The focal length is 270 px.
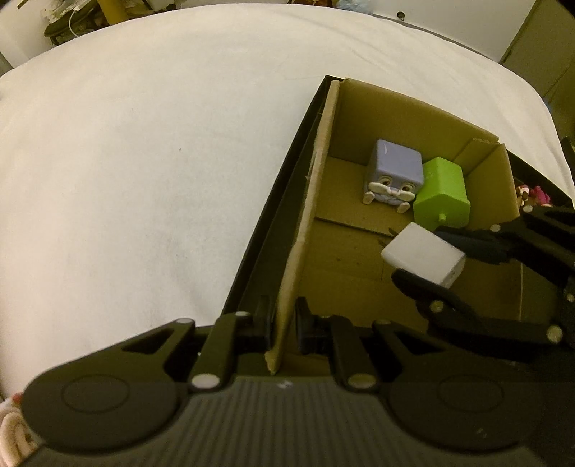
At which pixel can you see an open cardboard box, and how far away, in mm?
[413, 115], 162 mm

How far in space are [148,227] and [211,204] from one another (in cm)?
6.3

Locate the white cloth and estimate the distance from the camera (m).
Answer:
(143, 161), 0.244 m

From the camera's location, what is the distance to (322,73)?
27.7 centimetres

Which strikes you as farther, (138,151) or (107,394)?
(138,151)

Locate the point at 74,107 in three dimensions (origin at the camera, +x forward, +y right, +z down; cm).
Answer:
(28.0, -31.0, -19.4)

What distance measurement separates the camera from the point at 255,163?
0.787ft

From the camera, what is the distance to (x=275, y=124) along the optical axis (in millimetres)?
253

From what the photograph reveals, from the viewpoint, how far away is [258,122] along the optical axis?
0.254m

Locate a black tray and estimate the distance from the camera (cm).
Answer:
(273, 201), 21.3 cm

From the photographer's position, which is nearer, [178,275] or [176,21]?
[178,275]

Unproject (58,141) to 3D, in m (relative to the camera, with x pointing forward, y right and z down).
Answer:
(0.262, -0.311, -0.132)

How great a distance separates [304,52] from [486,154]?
25.4 centimetres

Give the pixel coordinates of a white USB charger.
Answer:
[422,253]

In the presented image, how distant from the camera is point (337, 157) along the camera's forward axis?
0.225 metres

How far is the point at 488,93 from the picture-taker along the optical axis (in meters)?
0.278

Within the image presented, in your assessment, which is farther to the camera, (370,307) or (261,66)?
(261,66)

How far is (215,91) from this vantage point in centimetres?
27.0

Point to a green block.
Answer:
(442, 198)

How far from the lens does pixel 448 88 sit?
0.907ft

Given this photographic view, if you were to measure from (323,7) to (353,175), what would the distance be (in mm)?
366
